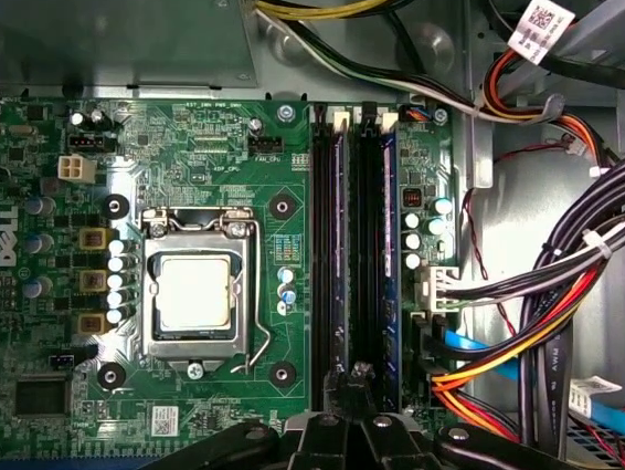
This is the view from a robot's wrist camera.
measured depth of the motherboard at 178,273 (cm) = 19.0
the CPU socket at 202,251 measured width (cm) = 5.0
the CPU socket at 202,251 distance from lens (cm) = 19.3
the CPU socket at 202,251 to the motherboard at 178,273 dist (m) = 0.014
